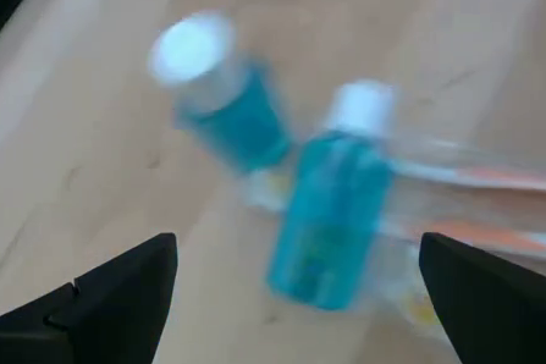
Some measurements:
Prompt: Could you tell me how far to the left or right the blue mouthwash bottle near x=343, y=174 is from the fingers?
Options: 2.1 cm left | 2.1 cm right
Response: 2.1 cm right

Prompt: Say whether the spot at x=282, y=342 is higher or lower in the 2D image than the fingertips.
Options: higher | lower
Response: lower

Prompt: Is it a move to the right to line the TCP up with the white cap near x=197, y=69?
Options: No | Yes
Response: No

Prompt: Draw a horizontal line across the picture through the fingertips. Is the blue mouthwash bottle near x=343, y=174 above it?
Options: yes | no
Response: yes

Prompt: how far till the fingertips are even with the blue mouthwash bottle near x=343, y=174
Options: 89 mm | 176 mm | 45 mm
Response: 45 mm

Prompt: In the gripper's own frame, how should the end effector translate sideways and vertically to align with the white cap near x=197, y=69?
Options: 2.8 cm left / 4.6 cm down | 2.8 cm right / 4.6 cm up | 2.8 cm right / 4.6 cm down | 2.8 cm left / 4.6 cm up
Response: 2.8 cm left / 4.6 cm up

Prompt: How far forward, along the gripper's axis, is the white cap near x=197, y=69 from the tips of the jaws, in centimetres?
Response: 1.7 cm

